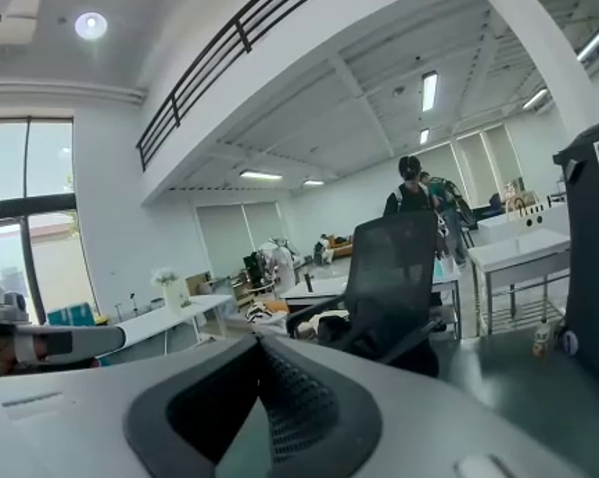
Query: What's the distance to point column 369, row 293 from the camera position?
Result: Approximately 0.91 m.
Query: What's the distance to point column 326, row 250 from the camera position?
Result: Approximately 6.18 m.
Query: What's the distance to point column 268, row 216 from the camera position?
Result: Approximately 6.34 m.
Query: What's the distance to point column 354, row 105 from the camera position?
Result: Approximately 2.89 m.
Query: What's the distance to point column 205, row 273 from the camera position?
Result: Approximately 4.24 m.
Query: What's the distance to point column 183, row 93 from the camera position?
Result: Approximately 2.41 m.
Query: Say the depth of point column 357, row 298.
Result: Maybe 0.97 m.
